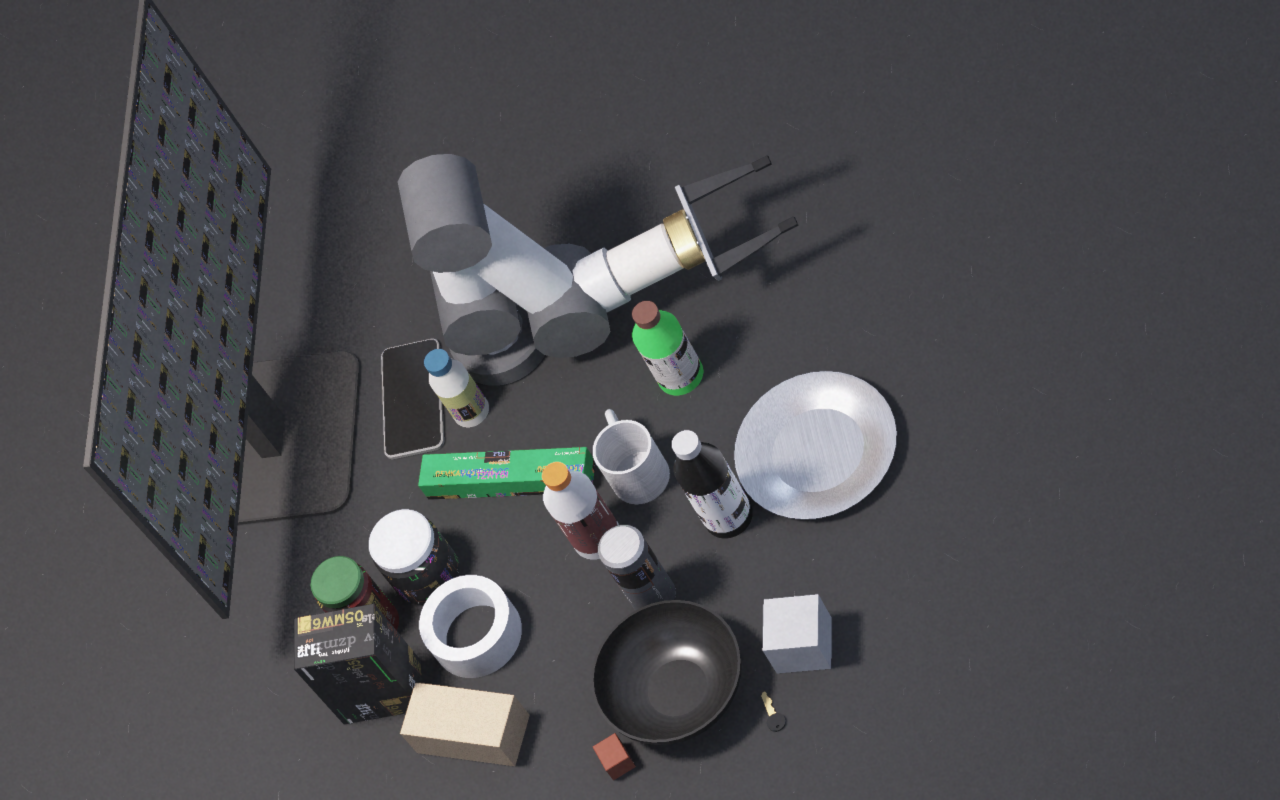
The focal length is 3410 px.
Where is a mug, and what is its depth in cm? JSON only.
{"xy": [630, 460], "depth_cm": 394.9}
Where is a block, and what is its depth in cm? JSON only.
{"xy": [797, 634], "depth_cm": 371.1}
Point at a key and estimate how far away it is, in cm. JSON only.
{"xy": [773, 716], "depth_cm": 373.8}
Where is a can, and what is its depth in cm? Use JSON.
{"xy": [635, 567], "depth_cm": 374.3}
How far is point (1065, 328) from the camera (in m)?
3.87
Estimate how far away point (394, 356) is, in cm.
411.2
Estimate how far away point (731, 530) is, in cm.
385.1
